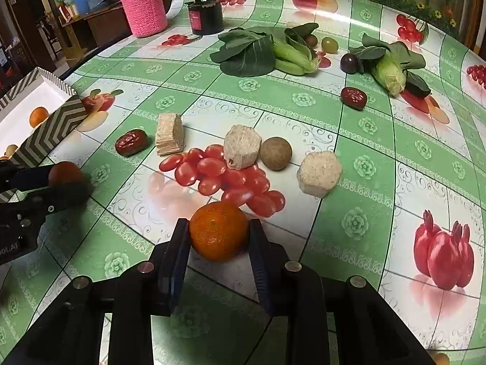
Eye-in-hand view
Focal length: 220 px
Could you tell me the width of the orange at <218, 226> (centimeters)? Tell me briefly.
Close to 3 cm.

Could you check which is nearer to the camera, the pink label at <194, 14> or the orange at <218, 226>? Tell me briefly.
The orange is the nearer one.

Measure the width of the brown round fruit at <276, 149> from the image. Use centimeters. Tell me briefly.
I'd say 2 cm.

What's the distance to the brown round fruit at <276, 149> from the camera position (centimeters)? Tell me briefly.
Around 14 cm.

